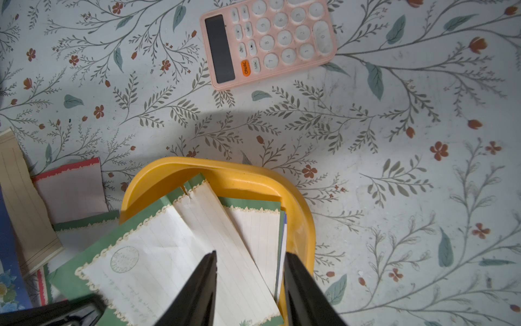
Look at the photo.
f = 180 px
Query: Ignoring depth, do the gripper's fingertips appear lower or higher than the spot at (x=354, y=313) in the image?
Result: higher
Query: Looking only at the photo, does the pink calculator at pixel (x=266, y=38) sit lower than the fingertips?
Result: no
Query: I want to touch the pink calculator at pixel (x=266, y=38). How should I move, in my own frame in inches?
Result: right: 0.5 inches; up: 4.3 inches; forward: 6.7 inches
